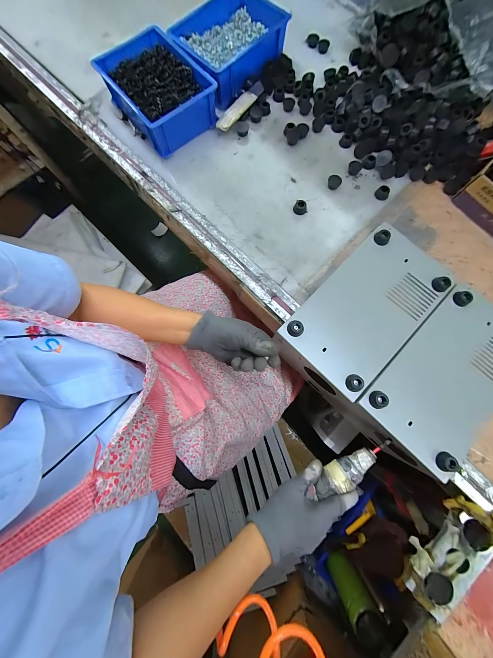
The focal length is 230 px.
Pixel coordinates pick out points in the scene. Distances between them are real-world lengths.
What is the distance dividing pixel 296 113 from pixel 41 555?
2.257 feet

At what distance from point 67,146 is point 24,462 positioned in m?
1.409

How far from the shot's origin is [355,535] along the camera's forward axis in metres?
0.598

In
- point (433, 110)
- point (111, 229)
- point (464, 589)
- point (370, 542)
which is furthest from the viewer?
point (111, 229)

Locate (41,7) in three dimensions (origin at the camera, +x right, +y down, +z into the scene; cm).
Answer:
(-49.2, -77.3, 55.8)

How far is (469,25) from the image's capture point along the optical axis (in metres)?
0.375

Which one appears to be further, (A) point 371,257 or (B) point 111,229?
(B) point 111,229

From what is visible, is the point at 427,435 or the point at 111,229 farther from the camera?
the point at 111,229

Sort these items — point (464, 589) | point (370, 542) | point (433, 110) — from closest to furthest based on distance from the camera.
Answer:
point (464, 589), point (433, 110), point (370, 542)

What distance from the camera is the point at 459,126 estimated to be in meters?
0.417

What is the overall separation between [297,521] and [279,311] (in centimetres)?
29.1

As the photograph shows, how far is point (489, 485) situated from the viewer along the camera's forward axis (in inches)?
12.98

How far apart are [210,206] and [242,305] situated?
19.8 centimetres

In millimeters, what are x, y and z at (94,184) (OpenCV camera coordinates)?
(-723, -685, 1102)

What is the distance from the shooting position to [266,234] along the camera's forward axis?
0.419m

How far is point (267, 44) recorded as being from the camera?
0.442m

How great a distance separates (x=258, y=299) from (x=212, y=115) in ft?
1.193

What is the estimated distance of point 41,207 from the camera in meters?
1.028

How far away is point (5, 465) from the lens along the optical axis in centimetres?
12.7

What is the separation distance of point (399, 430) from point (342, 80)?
65.8cm

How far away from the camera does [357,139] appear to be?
0.439 m

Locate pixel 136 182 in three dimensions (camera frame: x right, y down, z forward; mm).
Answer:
(-209, -278, 441)

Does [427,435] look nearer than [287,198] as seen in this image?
Yes
